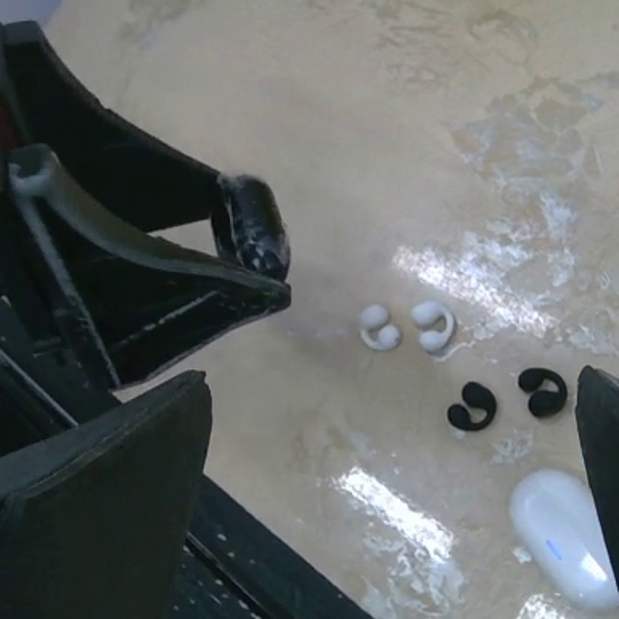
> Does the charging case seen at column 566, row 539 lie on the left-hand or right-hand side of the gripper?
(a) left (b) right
b
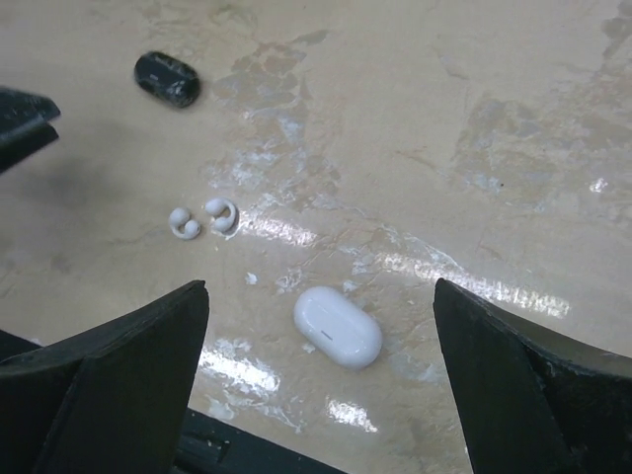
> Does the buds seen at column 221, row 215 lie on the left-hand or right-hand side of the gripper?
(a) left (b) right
a
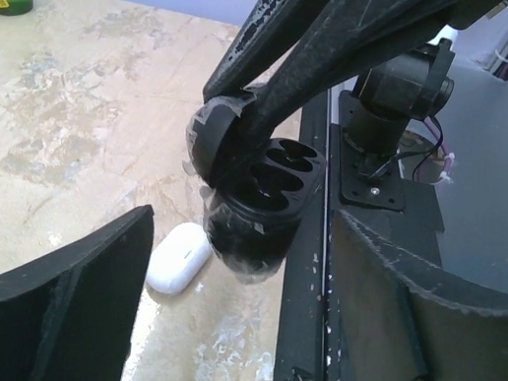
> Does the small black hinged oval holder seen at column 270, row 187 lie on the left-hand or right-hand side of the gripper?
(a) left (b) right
b
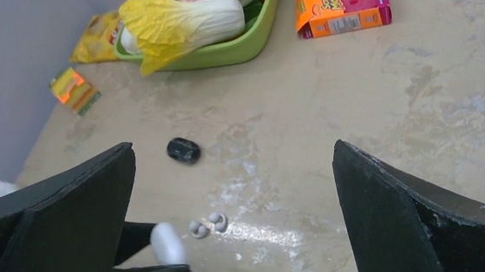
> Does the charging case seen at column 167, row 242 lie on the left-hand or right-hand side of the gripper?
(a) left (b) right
a
